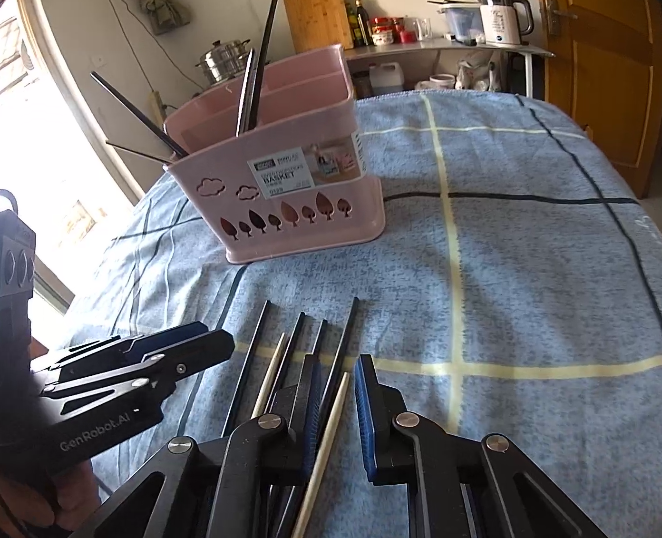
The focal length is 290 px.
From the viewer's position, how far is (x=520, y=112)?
318mm

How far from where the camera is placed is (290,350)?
180 mm

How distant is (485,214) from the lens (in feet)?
0.679

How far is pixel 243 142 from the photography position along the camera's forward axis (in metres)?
0.172

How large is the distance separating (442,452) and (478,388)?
0.086 m

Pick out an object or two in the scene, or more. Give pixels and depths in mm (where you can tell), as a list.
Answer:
- tablecloth [527, 281]: 158 mm
- pink utensil basket [288, 209]: 218 mm
- kettle [502, 19]
- wooden door [598, 67]

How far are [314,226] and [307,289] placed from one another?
0.170ft

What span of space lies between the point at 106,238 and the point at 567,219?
349.4 cm

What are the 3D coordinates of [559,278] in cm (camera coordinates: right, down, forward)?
(15.1, 0.3, 15.0)

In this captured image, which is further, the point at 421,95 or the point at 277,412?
the point at 421,95

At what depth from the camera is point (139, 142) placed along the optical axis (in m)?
1.162

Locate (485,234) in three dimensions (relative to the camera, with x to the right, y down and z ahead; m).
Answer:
(0.113, -0.027, 0.193)

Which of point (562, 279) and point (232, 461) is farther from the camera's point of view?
point (562, 279)

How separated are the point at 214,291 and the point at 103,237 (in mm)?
3365

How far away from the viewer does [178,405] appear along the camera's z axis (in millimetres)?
175

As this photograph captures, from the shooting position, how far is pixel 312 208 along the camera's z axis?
0.216m

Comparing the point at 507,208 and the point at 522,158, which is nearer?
the point at 507,208

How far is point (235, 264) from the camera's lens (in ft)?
0.851
